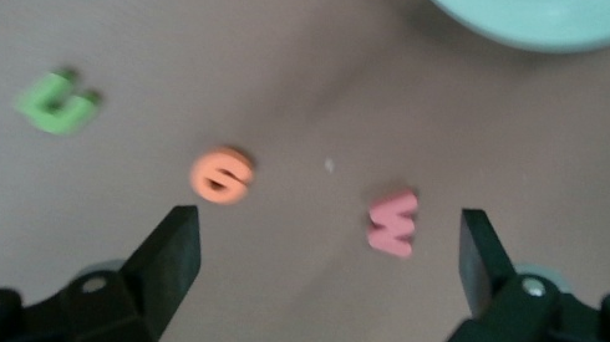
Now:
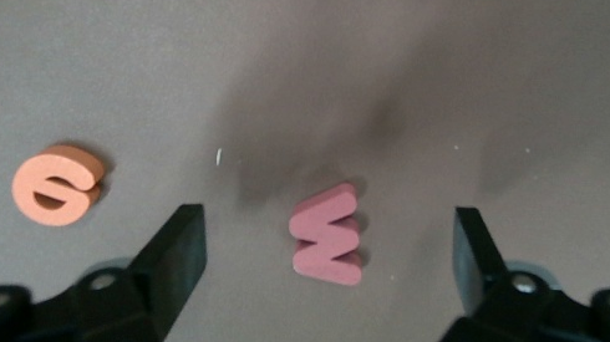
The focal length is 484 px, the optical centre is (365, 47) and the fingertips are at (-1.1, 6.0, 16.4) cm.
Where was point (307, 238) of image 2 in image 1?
[381, 223]
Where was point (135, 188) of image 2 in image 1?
[272, 182]
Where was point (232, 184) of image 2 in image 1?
[337, 185]
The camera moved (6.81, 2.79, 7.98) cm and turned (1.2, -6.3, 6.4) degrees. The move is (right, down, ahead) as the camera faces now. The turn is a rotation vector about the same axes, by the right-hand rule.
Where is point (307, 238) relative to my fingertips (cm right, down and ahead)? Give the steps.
Match in image 1: (381, 223)
Lens distortion: small
Without the rotation = (381, 223) rotated by (-1.2, 6.3, -6.4) degrees = (456, 231)
Parallax in x = 456 - 307 = 149 px
Pixels from centre = 456 - 365 = 91 px
Depth = (focal length * move right - pixels from centre * move ahead) / parallax = (484 * 6.81 - 91 * 7.98) / 149 = (3296.04 - 726.18) / 149 = 2569.86 / 149 = 17.2 cm
Right of the camera = (x - centre x) * depth / focal length = (307 - 365) * 17.2 / 484 = -2.1 cm
Down from the camera = (y - centre y) * depth / focal length = (238 - 47) * 17.2 / 484 = 6.8 cm
From the fingertips = (right, down, depth) - fingertips = (-2.1, 6.8, 17.2) - (-1.1, 6.0, 16.4) = (-1.0, 0.8, 0.8) cm
Between the fingers? maybe
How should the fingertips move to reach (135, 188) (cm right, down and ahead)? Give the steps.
Match in image 1: (272, 182)
Lens distortion: small
Without the rotation = (272, 182) rotated by (-1.2, 6.3, -6.4) degrees = (342, 198)
Parallax in x = 342 - 135 = 207 px
Pixels from centre = 342 - 365 = -23 px
Depth = (focal length * move right - pixels from centre * move ahead) / parallax = (484 * 6.81 - (-23) * 7.98) / 207 = (3296.04 - (-183.54)) / 207 = 3479.58 / 207 = 16.8 cm
Right of the camera = (x - centre x) * depth / focal length = (135 - 365) * 16.8 / 484 = -8.0 cm
Down from the camera = (y - centre y) * depth / focal length = (188 - 47) * 16.8 / 484 = 4.9 cm
From the fingertips = (right, down, depth) - fingertips = (-8.0, 4.9, 16.8) - (-1.1, 6.0, 16.4) = (-6.9, -1.1, 0.4) cm
Between the fingers? no
